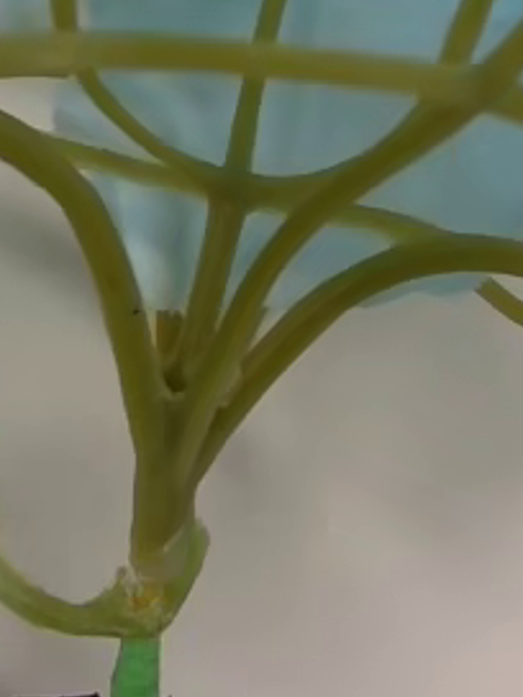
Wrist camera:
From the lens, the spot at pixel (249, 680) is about 12.3 cm away.
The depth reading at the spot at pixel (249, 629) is 12.2 cm.
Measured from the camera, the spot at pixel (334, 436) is 12.2 cm away.
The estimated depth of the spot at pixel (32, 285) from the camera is 11.1 cm.
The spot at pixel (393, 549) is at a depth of 12.7 cm.
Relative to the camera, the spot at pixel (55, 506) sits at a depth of 11.3 cm.
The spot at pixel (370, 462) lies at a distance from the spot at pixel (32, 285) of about 4.5 cm.
